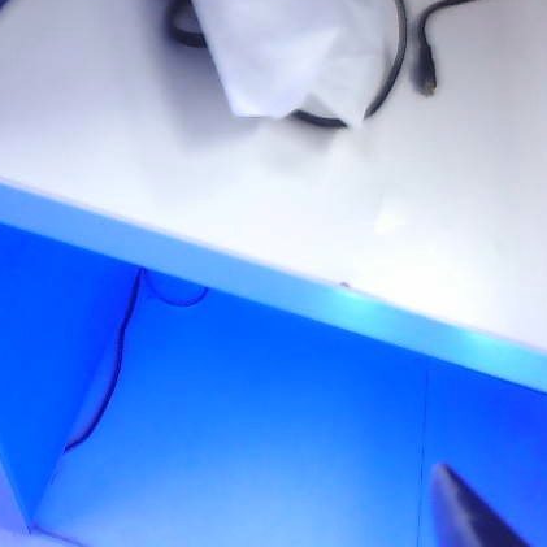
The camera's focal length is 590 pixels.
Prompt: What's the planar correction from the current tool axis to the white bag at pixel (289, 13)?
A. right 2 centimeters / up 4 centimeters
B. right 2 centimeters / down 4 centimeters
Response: A.

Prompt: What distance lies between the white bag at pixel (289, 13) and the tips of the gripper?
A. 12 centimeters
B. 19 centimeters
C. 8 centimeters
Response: B.

